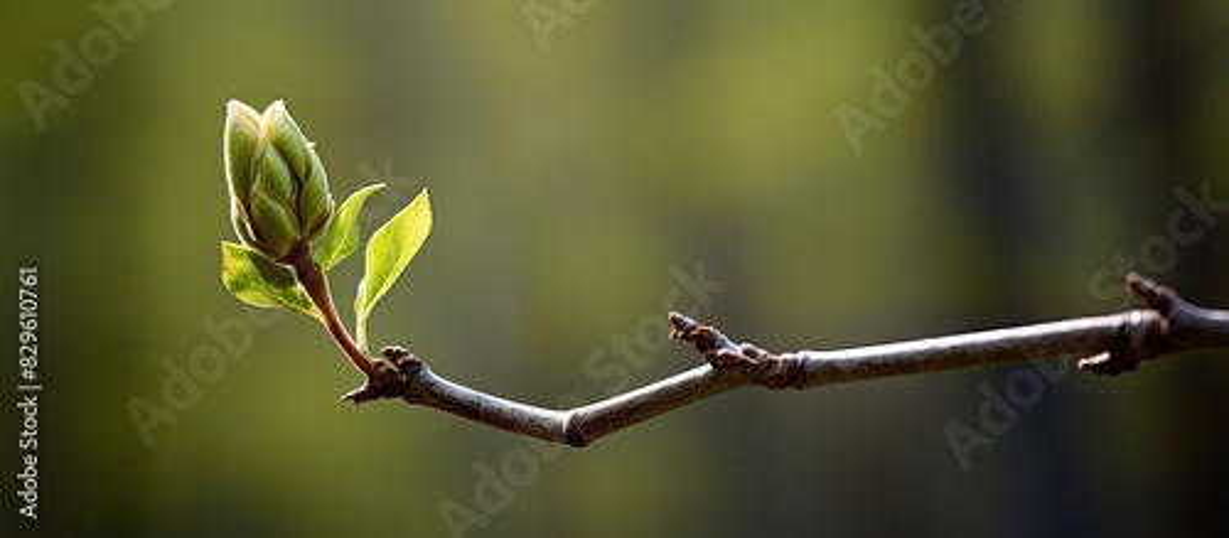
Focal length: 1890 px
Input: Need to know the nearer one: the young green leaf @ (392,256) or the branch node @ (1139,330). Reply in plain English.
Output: I'd say the branch node.
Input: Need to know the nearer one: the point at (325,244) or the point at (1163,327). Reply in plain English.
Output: I'd say the point at (1163,327).
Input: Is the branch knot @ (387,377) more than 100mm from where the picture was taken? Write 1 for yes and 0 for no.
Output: 1
